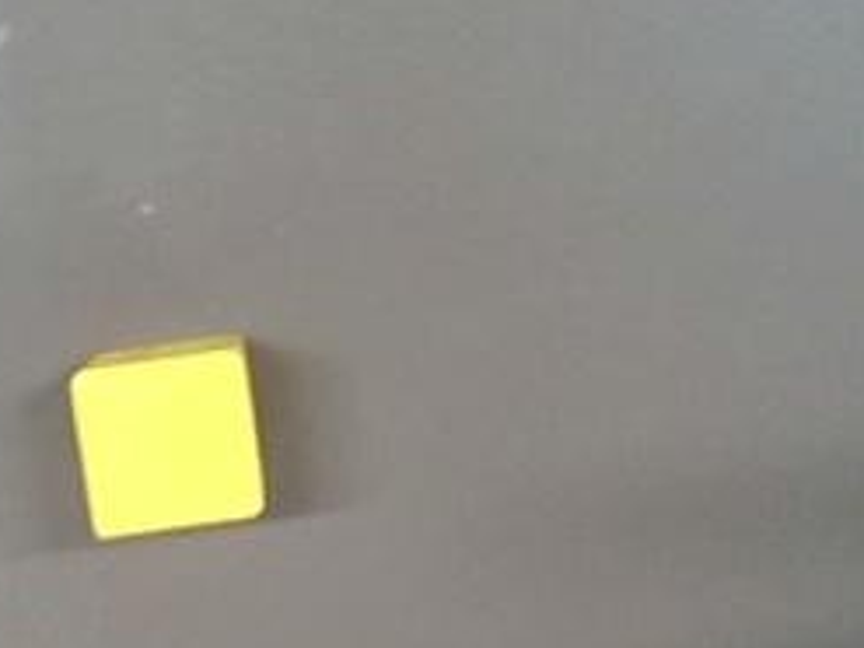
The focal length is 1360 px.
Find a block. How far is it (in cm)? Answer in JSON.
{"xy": [166, 436], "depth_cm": 38.7}
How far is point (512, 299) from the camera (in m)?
0.43
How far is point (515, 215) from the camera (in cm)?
42.7
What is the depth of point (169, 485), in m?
0.39
